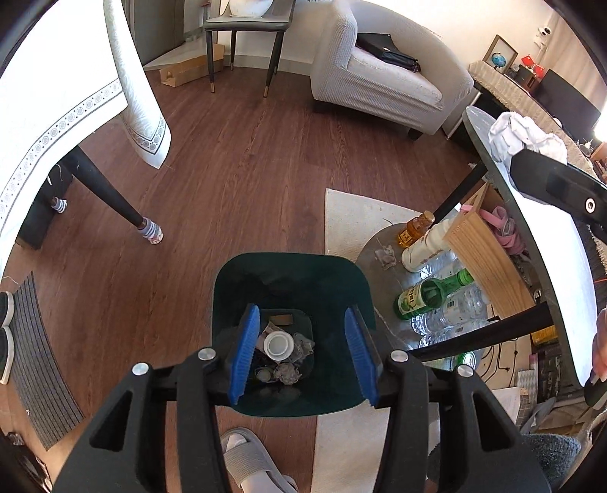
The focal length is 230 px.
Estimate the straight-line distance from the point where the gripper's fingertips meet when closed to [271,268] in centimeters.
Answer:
23.9

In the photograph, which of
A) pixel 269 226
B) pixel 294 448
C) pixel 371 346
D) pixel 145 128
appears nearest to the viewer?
pixel 371 346

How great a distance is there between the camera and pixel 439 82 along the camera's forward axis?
0.77 m

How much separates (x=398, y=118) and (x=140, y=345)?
1.33 m

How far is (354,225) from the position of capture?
73.5 centimetres

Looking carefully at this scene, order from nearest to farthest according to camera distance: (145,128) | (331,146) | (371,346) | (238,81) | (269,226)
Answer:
(371,346)
(145,128)
(269,226)
(331,146)
(238,81)

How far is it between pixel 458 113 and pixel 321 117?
1034 millimetres

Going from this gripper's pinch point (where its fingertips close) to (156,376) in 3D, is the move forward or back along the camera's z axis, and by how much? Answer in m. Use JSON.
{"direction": "back", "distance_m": 0.067}

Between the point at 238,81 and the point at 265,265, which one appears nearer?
the point at 265,265

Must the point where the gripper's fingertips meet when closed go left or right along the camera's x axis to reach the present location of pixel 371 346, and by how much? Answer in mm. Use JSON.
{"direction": "right", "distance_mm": 28}

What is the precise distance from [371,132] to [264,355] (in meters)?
1.09

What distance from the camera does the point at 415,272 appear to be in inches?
21.20

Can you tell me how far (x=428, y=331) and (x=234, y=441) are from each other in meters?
0.51

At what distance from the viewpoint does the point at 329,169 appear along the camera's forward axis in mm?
835

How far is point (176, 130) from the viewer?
2.616ft

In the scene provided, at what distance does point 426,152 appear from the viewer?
1.09 meters

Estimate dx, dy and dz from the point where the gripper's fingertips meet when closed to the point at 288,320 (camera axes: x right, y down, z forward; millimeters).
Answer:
(-32, 134, 424)

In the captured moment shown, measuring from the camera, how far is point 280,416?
23.0 cm

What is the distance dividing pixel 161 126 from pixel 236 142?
1.860 feet

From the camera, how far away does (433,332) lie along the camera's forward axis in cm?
44.8

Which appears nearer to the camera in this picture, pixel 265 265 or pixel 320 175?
pixel 265 265

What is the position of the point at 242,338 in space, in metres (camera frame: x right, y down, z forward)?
(-0.024, 0.036, 0.089)

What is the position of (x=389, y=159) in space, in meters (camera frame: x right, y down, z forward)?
(0.401, -0.418, 0.956)

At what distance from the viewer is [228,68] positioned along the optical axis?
3.836ft

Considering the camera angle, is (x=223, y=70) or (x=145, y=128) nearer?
(x=145, y=128)

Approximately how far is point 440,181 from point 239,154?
3.133 feet

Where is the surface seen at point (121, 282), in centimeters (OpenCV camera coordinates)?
(-50.4, 8.7, 50.4)
